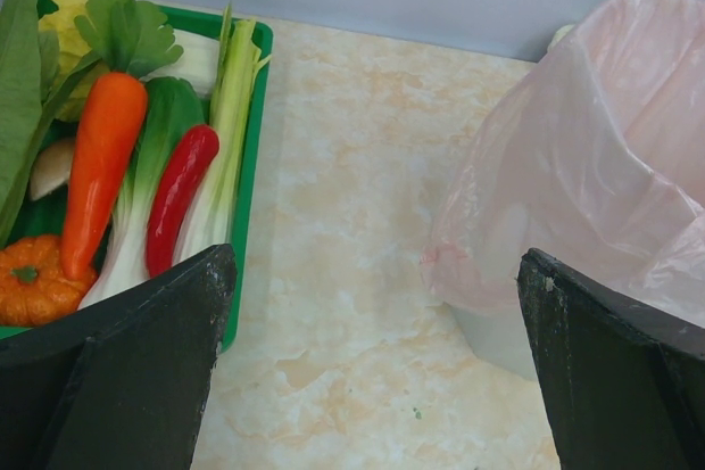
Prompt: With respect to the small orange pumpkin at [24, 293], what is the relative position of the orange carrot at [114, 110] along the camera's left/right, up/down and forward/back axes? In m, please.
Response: right 0.039 m; up 0.137 m; forward 0.048 m

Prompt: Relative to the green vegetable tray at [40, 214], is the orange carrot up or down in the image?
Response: up

